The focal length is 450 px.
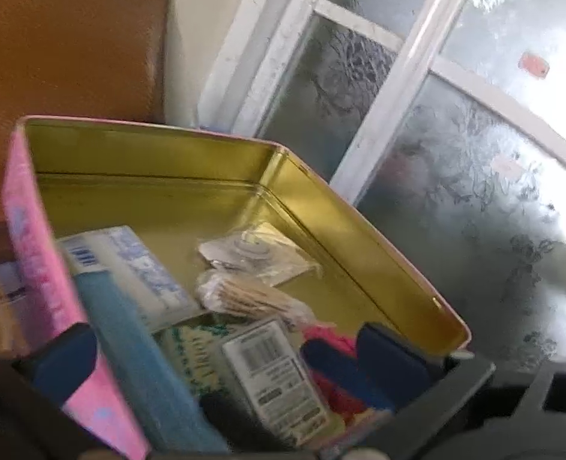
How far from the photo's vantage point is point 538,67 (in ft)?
1.366

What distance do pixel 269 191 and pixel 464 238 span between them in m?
0.243

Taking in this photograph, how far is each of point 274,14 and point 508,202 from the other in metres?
0.416

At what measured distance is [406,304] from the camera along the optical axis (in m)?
0.422

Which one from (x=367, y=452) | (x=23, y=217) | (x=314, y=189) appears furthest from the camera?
(x=314, y=189)

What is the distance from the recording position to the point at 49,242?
8.58 inches

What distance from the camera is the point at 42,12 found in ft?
1.161

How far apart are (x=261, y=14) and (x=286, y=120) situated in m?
0.165

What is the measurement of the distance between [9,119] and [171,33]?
0.261 meters

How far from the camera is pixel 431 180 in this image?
519mm

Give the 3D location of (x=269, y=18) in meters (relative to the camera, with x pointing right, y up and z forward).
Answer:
(-0.014, 0.311, 0.607)

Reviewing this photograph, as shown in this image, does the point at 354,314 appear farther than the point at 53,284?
Yes

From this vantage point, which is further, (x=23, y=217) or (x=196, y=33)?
(x=196, y=33)

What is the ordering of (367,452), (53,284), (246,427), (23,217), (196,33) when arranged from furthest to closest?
(196,33) > (23,217) > (53,284) > (246,427) > (367,452)

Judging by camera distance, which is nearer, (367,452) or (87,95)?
(367,452)

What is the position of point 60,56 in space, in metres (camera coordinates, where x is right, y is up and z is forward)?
(-0.225, 0.180, 0.393)

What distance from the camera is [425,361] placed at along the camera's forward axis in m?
0.115

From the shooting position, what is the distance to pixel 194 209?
457mm

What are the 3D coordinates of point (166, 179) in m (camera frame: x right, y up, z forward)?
(-0.121, 0.053, 0.454)

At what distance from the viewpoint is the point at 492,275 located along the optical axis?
491 millimetres

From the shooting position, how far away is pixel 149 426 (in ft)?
0.595

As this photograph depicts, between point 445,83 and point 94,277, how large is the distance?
0.437 metres

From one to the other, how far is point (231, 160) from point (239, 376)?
0.287 meters
